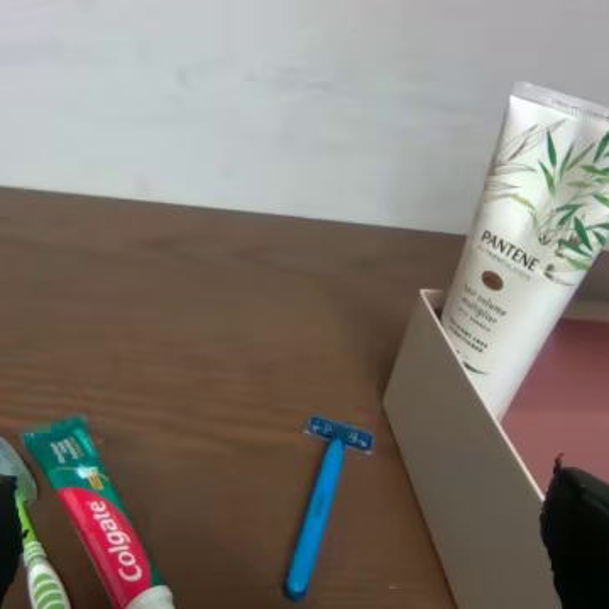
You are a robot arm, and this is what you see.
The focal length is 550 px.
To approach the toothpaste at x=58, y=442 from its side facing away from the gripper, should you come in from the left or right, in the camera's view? left
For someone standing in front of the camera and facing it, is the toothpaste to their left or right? right
